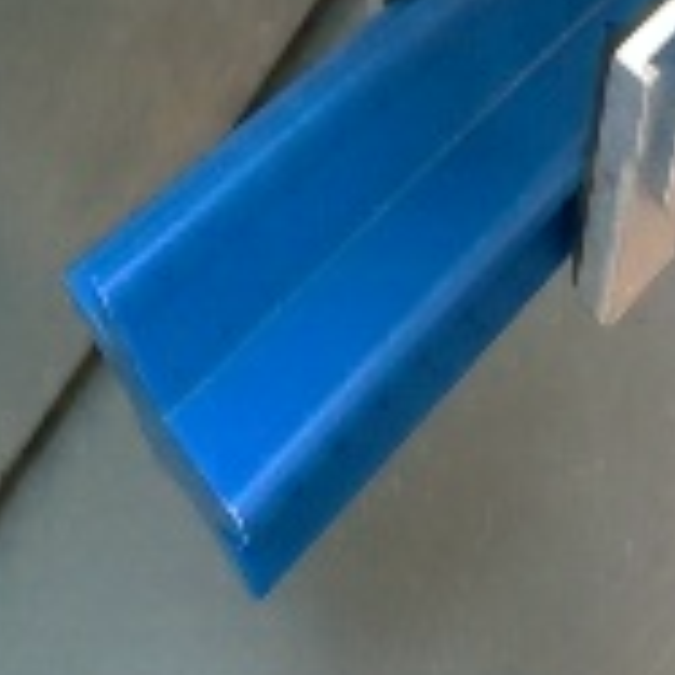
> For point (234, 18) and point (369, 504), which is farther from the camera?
point (234, 18)
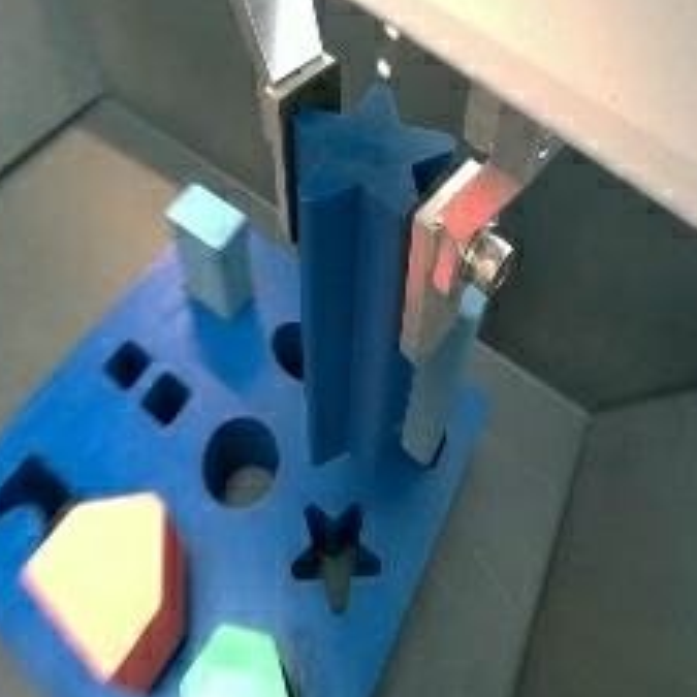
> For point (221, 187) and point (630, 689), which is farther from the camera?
point (221, 187)
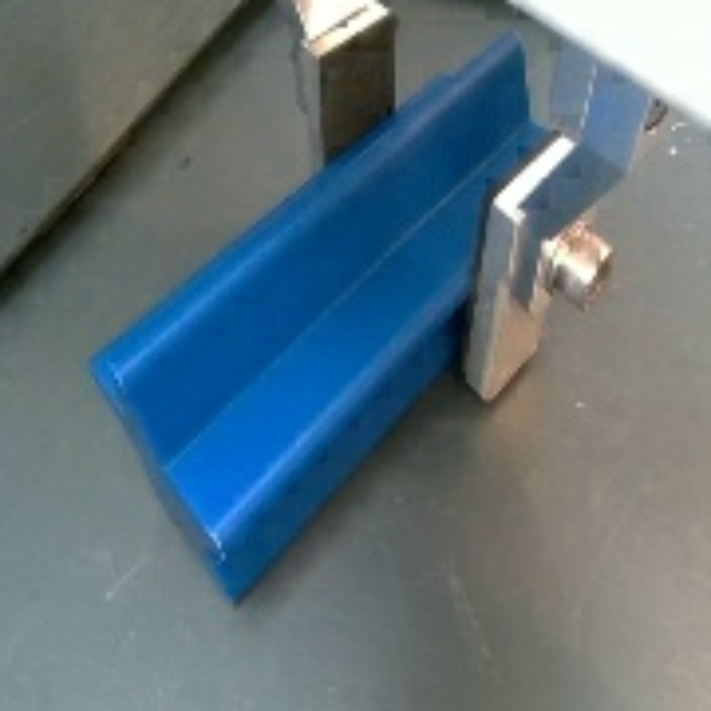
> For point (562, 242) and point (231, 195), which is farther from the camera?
point (231, 195)
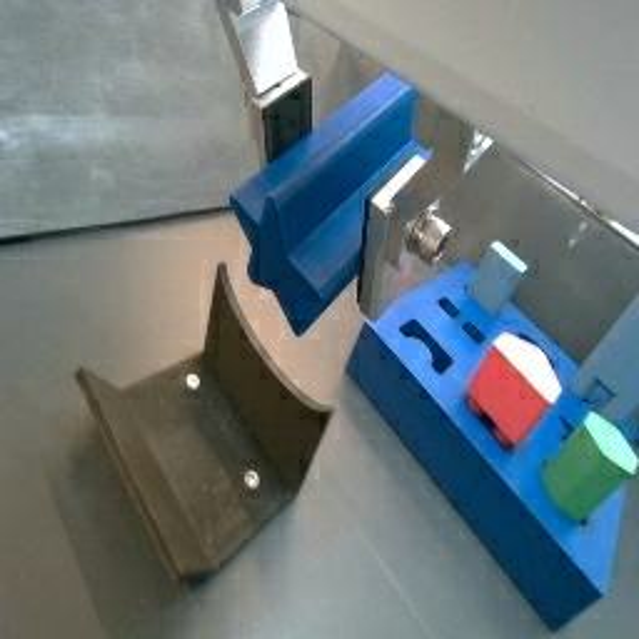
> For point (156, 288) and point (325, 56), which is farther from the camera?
point (325, 56)
